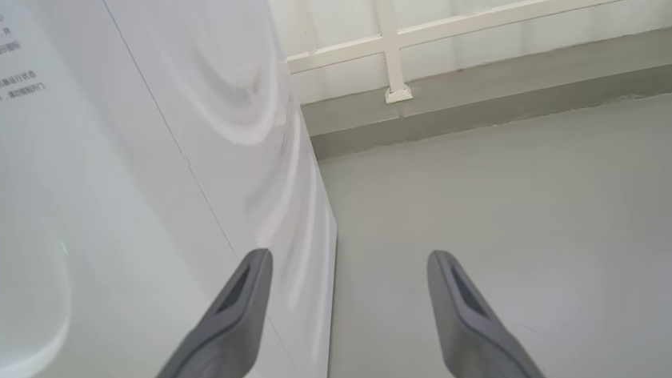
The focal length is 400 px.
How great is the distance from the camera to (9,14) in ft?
0.604

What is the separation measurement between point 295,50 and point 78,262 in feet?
3.248

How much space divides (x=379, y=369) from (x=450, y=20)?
35.97 inches

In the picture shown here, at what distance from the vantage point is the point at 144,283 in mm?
272

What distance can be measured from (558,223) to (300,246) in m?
0.479

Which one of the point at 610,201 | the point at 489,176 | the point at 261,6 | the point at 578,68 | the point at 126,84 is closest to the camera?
the point at 126,84

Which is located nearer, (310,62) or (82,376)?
(82,376)

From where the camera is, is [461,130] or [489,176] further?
[461,130]

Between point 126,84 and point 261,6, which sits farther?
point 261,6

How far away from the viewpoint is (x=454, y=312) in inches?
3.34

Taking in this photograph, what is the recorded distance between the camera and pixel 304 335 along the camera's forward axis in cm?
46.0

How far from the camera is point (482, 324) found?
8.0 centimetres

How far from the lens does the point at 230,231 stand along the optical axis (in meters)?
0.325

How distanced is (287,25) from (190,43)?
2.782 feet

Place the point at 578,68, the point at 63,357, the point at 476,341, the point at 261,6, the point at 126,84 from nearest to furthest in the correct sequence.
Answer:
the point at 476,341
the point at 126,84
the point at 63,357
the point at 261,6
the point at 578,68

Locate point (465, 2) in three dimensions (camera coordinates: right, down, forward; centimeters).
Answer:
(33.9, -48.8, 107.5)

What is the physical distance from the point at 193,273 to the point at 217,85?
0.177 meters

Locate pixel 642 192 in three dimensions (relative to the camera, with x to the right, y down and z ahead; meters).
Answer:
(0.557, 0.006, 0.701)

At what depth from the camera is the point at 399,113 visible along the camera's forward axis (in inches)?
42.93

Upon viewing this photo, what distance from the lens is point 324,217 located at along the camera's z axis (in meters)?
0.713

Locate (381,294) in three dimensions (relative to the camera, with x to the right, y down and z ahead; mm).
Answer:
(76, 181, 656)

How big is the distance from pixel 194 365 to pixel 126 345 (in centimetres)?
30.1

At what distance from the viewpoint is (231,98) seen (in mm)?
384
